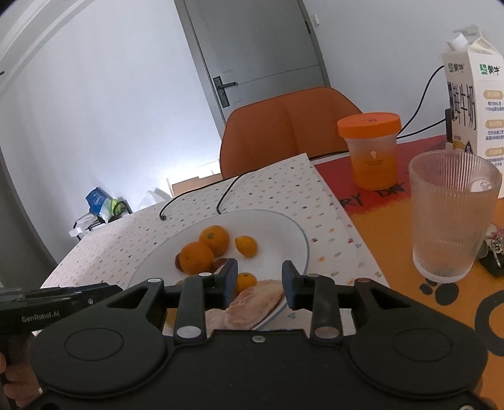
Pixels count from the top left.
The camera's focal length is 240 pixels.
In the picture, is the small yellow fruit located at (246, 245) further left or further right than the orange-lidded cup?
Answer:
Left
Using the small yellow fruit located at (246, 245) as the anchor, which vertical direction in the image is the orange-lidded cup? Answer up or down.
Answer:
Up
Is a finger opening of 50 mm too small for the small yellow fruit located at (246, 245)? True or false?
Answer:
False
